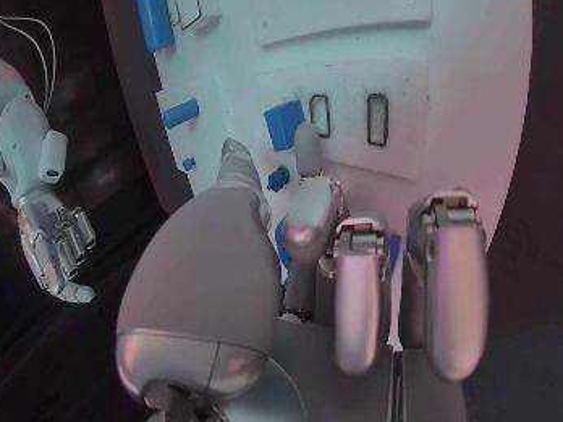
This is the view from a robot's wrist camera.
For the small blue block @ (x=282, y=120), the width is 23 mm.
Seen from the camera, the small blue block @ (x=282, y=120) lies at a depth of 132 mm.
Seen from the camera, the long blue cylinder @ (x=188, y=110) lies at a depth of 220 mm.
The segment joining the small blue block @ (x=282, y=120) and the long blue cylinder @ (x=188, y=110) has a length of 136 mm.
